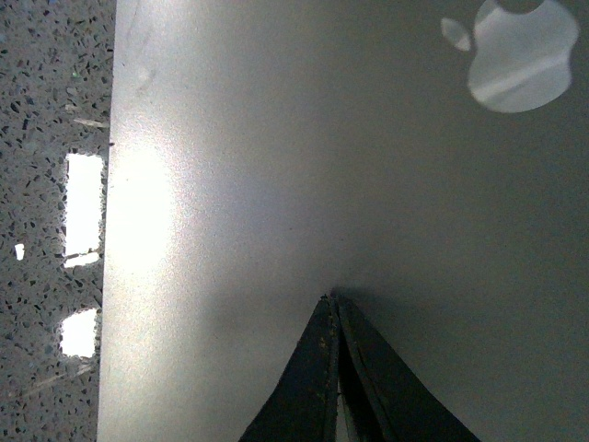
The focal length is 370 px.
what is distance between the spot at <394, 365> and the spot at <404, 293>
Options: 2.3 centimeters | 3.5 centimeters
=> 3.5 centimeters
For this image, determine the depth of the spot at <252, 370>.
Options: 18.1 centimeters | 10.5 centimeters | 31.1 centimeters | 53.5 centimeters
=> 10.5 centimeters
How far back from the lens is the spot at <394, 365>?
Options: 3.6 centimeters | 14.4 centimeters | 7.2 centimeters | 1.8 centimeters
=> 7.2 centimeters
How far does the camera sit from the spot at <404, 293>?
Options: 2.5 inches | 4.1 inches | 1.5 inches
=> 4.1 inches
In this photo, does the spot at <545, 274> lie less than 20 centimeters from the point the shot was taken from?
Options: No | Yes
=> Yes
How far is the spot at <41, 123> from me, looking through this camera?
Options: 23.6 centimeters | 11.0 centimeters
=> 11.0 centimeters
